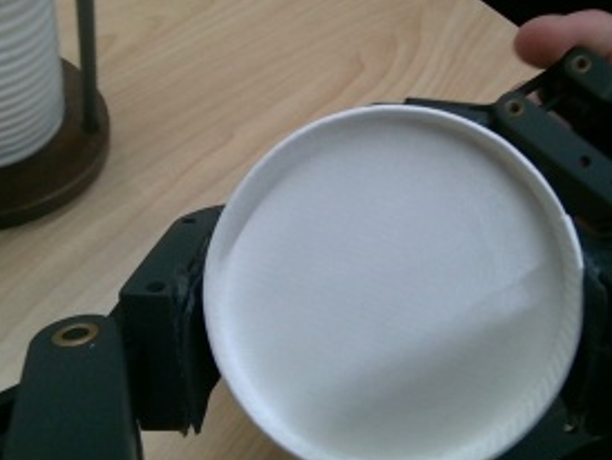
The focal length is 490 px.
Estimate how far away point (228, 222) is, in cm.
8.3
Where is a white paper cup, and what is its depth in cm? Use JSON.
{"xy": [394, 271], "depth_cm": 8.2}
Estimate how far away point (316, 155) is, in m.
0.084
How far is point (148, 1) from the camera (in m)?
0.306
